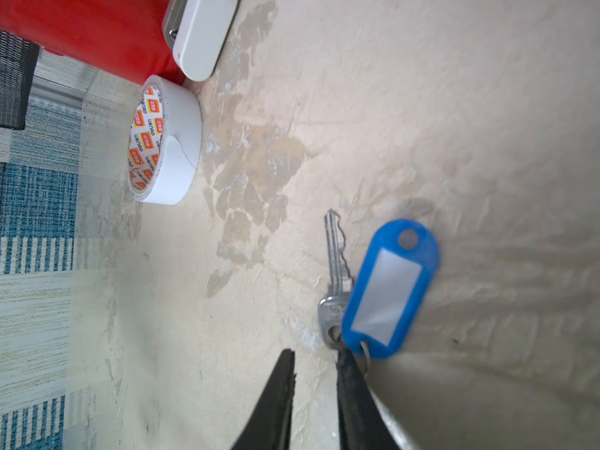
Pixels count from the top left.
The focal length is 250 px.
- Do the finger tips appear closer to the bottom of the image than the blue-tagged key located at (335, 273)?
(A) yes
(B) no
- A
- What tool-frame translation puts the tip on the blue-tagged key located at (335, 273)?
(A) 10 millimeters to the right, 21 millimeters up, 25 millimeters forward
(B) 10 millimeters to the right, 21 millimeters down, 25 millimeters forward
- A
